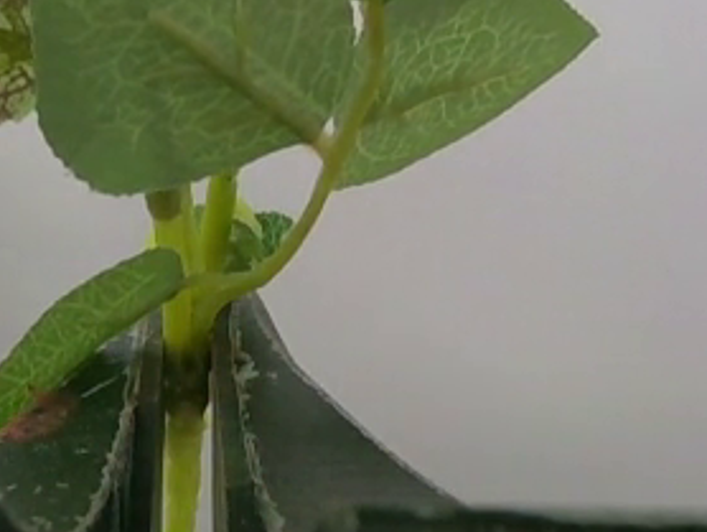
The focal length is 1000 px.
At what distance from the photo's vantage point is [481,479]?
60.0cm

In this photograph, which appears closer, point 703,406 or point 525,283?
point 525,283

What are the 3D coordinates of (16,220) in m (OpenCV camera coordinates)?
(-0.175, -0.023, 0.503)

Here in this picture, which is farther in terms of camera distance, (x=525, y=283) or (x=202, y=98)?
(x=525, y=283)

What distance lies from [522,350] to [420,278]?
73 millimetres

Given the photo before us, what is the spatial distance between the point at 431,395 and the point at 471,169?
13.4 cm

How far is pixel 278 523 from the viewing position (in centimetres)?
6.7

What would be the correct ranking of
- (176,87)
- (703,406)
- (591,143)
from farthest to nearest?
(703,406)
(591,143)
(176,87)

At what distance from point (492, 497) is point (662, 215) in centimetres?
19.1

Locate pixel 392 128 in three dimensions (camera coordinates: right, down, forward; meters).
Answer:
(0.004, -0.016, 0.116)

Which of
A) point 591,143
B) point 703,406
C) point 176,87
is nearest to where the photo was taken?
point 176,87

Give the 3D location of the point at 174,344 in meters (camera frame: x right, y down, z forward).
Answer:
(-0.021, 0.009, 0.116)

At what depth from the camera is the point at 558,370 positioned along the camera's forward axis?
573mm

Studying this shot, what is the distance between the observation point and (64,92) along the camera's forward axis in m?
0.090

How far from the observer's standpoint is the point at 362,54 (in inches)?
4.31

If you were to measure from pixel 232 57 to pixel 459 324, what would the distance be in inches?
18.39

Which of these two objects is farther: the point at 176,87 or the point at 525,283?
the point at 525,283

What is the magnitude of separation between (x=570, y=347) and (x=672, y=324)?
0.056 metres

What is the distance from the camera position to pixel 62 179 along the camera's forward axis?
1.624 feet

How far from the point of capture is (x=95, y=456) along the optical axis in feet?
0.270

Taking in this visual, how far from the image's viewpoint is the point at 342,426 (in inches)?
3.66

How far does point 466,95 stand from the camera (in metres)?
0.116
